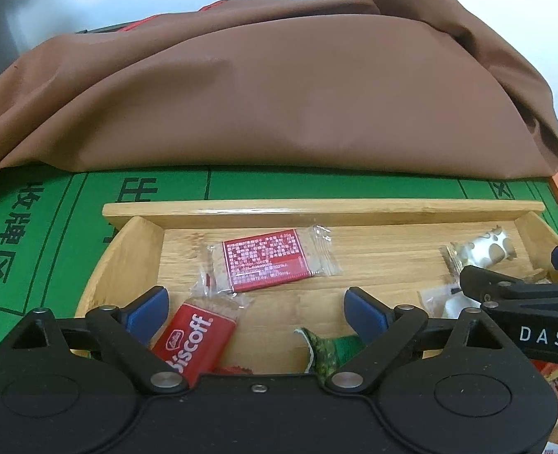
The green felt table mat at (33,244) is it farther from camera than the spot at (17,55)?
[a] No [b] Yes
[a] No
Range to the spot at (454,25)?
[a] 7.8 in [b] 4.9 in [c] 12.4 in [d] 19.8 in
[c] 12.4 in
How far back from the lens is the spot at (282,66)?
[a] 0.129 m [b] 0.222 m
[b] 0.222 m
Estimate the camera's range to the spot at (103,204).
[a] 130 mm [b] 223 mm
[b] 223 mm
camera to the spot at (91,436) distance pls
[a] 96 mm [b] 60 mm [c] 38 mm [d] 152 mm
[c] 38 mm
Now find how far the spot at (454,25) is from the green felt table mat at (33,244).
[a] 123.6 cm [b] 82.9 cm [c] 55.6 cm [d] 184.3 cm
[c] 55.6 cm
